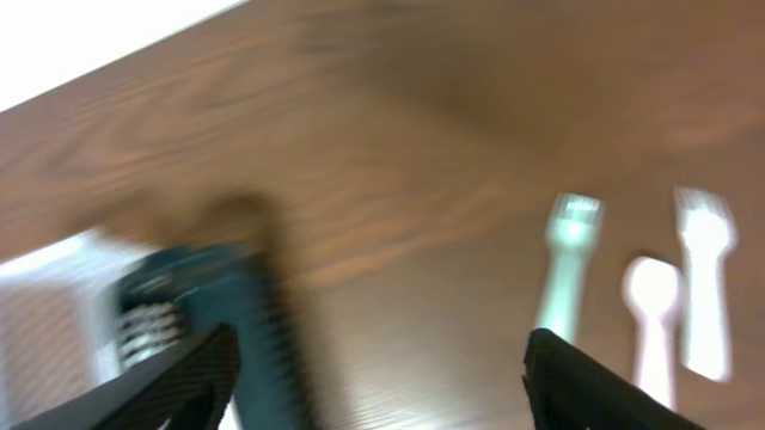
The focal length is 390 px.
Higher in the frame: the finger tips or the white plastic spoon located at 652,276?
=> In the frame, the white plastic spoon located at 652,276 appears higher than the finger tips.
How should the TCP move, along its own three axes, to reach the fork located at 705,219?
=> Measured from the fingertips in gripper coordinates, the fork located at 705,219 lies 0.288 m to the right, 0.075 m down and 0.238 m forward.
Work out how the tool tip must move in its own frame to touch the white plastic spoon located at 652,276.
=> The gripper should go 0.240 m to the right, 0.121 m down and 0.217 m forward.
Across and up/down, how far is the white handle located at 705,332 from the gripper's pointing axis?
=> The alignment correction needed for the white handle located at 705,332 in the gripper frame is 0.278 m to the right and 0.158 m down.
